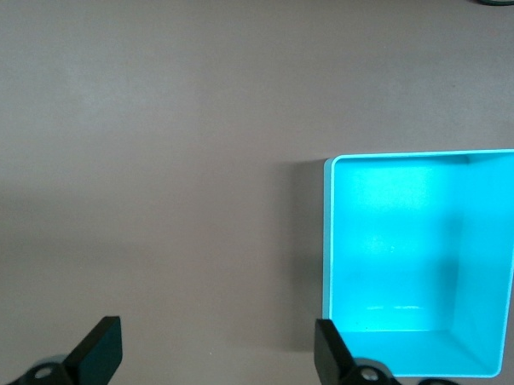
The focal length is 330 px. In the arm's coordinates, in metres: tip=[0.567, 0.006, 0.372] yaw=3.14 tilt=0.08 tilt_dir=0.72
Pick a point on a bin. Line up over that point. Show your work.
Bin: at (328, 247)
Where the gripper would land: (248, 202)
Error right in the image ≈ 0.115 m
Error up in the image ≈ -0.053 m
Image right, in the arm's axes = (cos(yaw), sin(yaw)) = (cos(3.14), sin(3.14)) = (-1.000, 0.002)
Image up, in the arm's axes = (-sin(yaw), cos(yaw)) = (-0.002, -1.000)
Move = error right × image right + error up × image up = 0.115 × (-1.000, 0.002) + (-0.053) × (-0.002, -1.000) = (-0.115, 0.053) m
Target = tip + move = (0.567, 0.006) + (-0.115, 0.053) = (0.452, 0.059) m
Length of the move = √((-0.115)² + 0.053²) = 0.127 m
Lined up already (within 0.02 m)? 0.127 ≥ 0.02, so no
